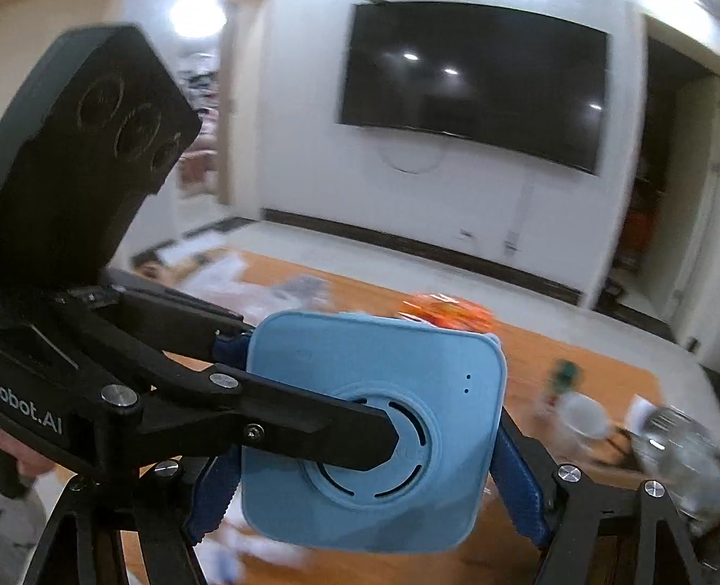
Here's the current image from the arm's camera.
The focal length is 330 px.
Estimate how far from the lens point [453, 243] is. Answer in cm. I'd say 201.7 centimetres.
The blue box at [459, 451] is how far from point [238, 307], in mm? About 484 millimetres, straight-line.
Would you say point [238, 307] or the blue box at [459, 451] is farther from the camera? Point [238, 307] is farther.
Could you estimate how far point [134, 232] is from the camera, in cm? Looks like 165.3 centimetres.
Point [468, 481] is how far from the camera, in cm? Roughly 8.3 centimetres from the viewpoint.
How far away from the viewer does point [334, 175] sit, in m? The depth is 2.184 metres.
